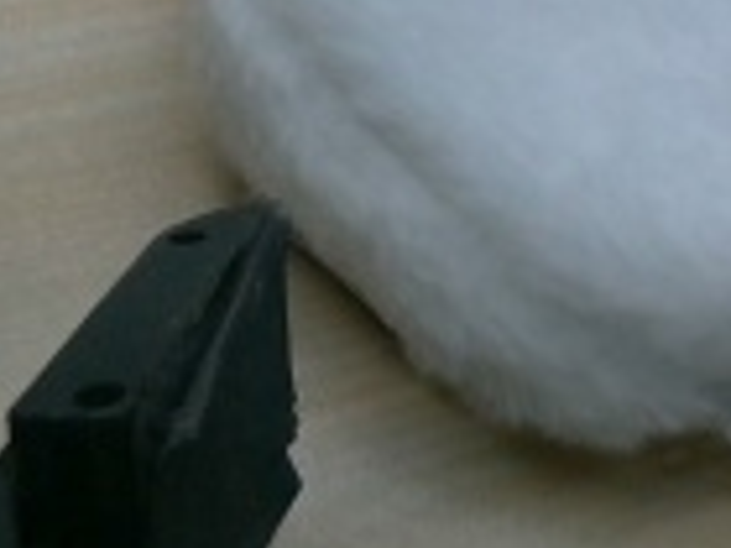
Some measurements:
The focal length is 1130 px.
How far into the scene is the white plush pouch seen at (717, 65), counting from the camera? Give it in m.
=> 0.121 m
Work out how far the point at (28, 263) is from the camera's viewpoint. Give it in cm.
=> 12.5 cm
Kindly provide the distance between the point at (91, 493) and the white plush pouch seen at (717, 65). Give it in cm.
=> 8.4 cm
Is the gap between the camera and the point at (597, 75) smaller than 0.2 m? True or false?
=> True
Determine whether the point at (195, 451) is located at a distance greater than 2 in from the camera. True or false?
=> True
